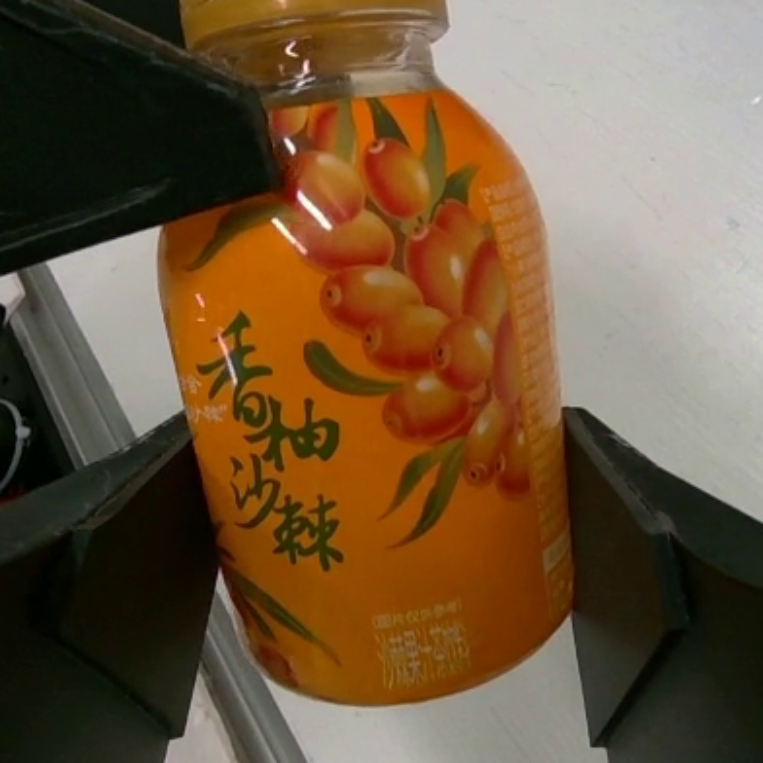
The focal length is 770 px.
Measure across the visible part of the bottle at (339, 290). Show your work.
Actual span ≈ 5.9 cm
Edges: (165, 308), (548, 270)
Apparent span = √((548 − 165)² + (308 − 270)²) = 385 px
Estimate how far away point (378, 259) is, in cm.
10.2
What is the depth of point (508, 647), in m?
0.12
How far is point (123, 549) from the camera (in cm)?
9.1
